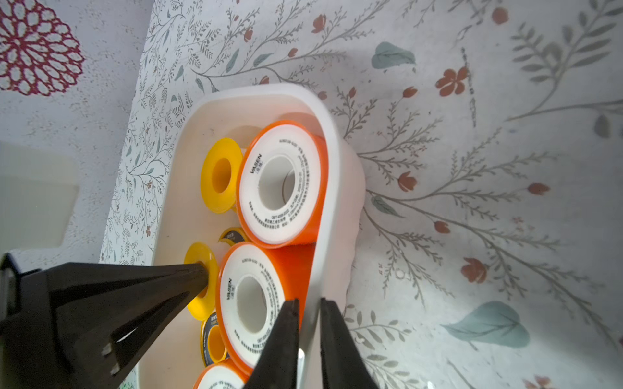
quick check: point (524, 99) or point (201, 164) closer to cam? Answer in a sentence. Point (524, 99) sits closer.
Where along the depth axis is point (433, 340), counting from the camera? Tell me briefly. 4.8 inches from the camera.
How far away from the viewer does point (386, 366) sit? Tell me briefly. Roughly 5.3 inches from the viewpoint.
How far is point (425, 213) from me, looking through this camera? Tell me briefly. Close to 5.2 inches.
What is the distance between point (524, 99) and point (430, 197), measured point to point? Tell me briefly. Somewhere around 2.5 inches.
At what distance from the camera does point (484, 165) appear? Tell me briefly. Looks like 4.6 inches.
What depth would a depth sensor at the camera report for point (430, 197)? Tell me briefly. 5.1 inches, roughly.
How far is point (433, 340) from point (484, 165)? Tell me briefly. roughly 3.7 inches
